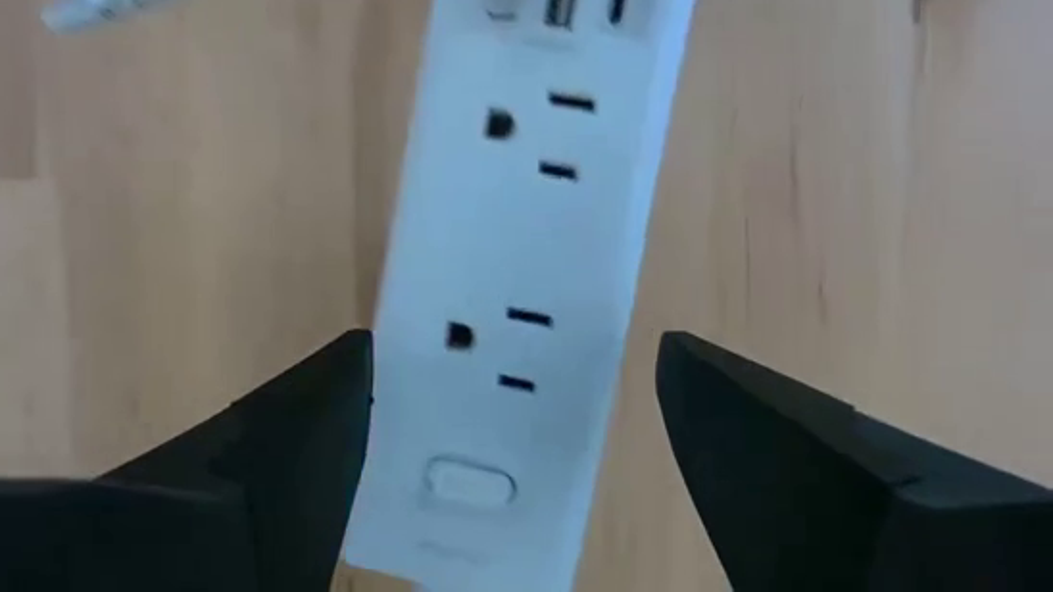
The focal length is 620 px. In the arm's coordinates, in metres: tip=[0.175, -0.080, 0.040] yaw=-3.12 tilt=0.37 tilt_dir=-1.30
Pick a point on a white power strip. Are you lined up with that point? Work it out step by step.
White power strip: at (517, 229)
Where the gripper would land: (501, 359)
Gap right in the picture: about 0.003 m
Gap up in the picture: about 0.023 m
Picture right, in the arm's axes = (cos(yaw), sin(yaw)) = (cos(-3.12), sin(-3.12)) = (-1.000, -0.022)
Picture up, in the arm's axes = (-sin(yaw), cos(yaw)) = (0.022, -1.000)
Move = gap right * picture right + gap up * picture up = 0.003 * (-1.000, -0.022) + 0.023 * (0.022, -1.000) = (-0.002, -0.023) m
Goal = tip + move = (0.175, -0.080) + (-0.002, -0.023) = (0.173, -0.103) m
Distance to move = sqrt((-0.002)^2 + (-0.023)^2) = 0.023 m
Lined up (within 0.02 m)? 0.023 >= 0.02, so no
